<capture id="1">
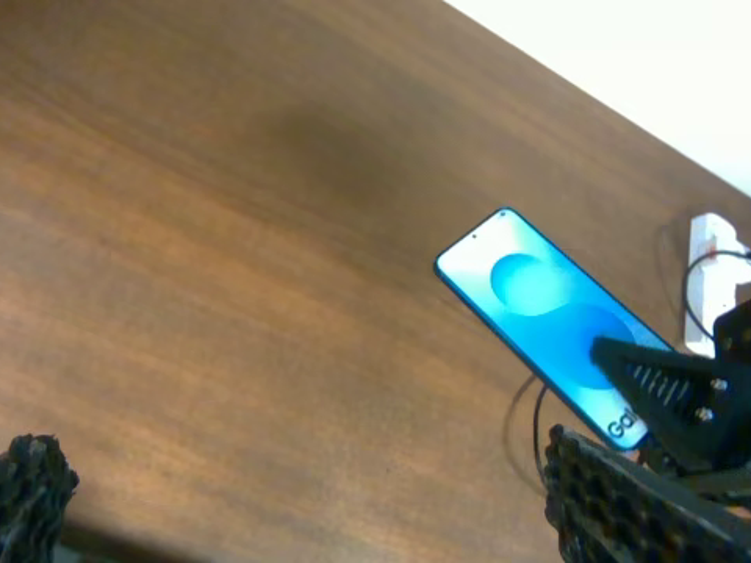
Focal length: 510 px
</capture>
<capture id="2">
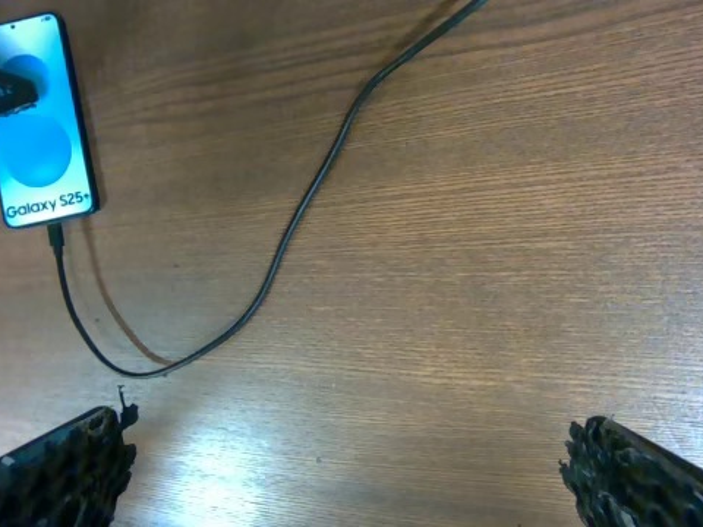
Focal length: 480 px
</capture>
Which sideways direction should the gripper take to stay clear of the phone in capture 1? left
